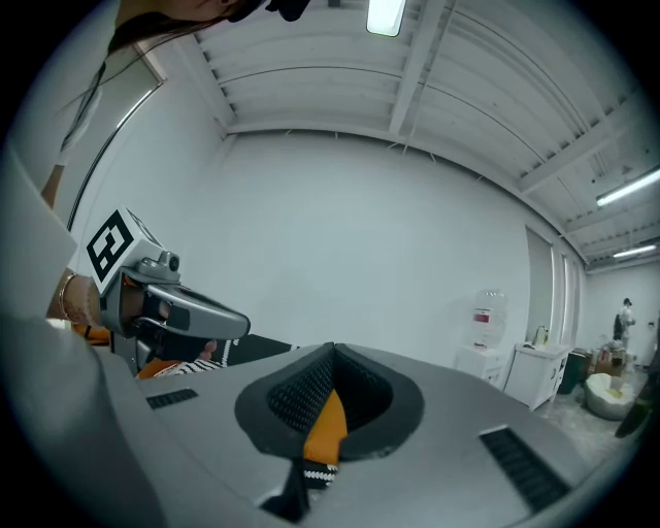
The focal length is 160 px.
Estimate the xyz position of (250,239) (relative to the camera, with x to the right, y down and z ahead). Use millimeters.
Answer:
(-741, -223, 1305)

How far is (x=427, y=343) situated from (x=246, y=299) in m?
1.582

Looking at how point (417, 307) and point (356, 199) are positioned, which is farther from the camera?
point (356, 199)

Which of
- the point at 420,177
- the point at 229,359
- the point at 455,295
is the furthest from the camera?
the point at 420,177

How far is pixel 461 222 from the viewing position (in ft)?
4.430

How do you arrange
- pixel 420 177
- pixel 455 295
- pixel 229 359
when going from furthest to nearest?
pixel 420 177
pixel 455 295
pixel 229 359

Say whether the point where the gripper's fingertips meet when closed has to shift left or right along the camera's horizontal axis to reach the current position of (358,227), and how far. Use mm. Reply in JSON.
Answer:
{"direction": "right", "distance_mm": 231}

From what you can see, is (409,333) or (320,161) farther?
(320,161)

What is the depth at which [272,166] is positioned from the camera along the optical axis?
4.750ft

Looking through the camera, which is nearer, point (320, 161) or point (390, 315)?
point (390, 315)

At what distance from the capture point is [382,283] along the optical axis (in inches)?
48.61

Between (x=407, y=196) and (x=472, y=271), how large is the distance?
100.3cm

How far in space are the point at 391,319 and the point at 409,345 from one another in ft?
0.962

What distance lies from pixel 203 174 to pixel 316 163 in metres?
1.341

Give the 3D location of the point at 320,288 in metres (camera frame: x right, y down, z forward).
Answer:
(-0.097, 0.188, 1.224)

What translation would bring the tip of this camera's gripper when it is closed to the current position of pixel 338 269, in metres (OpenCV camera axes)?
(0.058, -0.011, 1.147)

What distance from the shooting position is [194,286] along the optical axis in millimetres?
1216

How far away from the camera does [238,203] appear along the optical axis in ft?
4.501

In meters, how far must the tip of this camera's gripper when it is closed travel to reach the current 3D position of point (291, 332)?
1.198

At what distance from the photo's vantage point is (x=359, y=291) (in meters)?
1.220

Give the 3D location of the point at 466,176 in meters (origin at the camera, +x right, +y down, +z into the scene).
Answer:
(1.714, -1.121, 1.477)

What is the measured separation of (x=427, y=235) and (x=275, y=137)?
2.037 meters

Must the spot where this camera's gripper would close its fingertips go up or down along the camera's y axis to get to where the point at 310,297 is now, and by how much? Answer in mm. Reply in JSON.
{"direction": "down", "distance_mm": 208}

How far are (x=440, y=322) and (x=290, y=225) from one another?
1.581m

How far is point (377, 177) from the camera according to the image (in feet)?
4.675

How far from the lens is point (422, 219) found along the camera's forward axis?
1347 millimetres

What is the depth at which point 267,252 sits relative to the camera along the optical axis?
1283 mm
